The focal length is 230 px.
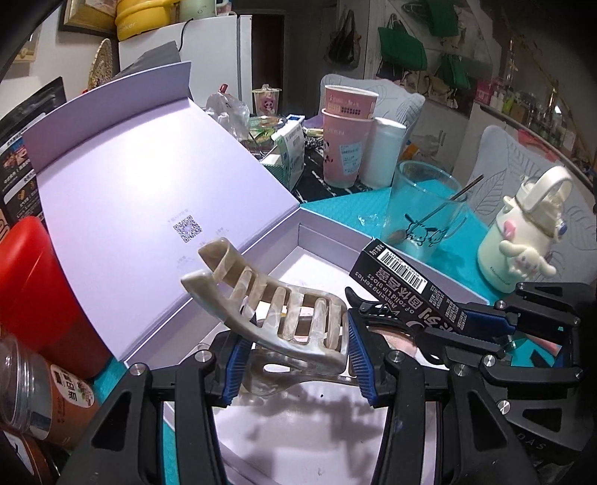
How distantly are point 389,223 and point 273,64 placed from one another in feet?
12.579

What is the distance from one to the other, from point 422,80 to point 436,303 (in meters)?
2.412

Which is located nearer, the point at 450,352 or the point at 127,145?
the point at 450,352

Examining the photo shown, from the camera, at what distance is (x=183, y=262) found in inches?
6.38

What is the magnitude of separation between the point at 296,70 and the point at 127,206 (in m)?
3.423

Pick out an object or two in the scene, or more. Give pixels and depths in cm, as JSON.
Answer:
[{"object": "raised lid", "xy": [142, 209], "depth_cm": 15.8}]

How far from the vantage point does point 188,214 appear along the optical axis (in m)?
0.178

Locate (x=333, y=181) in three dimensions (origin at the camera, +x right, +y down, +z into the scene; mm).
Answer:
(63, -126, 389)

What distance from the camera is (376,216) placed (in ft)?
1.051

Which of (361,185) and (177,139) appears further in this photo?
(361,185)

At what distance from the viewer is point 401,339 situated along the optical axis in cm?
17.0

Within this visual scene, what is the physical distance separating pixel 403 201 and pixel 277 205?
128mm

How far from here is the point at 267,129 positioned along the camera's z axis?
1.305 feet

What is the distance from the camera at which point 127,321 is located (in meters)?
0.126

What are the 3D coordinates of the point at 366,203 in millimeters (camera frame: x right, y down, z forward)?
(109, -77, 341)

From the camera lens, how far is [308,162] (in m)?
0.464

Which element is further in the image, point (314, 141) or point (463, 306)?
point (314, 141)

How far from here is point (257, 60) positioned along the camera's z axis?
2558 millimetres
